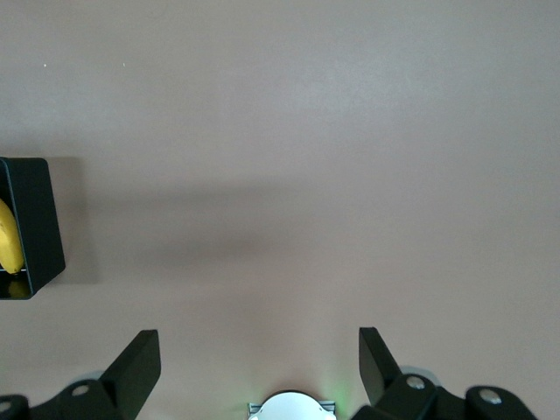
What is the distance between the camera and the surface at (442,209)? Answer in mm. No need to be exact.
Depth: 609 millimeters.
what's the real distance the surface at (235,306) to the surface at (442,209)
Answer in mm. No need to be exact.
I'd say 432 millimeters.
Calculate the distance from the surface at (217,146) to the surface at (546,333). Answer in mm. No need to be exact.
About 725 millimeters, straight-line.
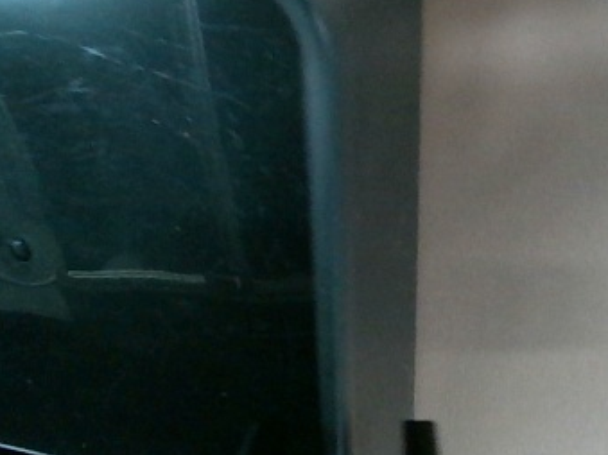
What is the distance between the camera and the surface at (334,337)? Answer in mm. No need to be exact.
Depth: 122 millimeters.
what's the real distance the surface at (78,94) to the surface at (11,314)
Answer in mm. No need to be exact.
I'd say 106 millimeters.
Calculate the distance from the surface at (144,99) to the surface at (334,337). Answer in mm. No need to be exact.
About 116 millimeters, straight-line.
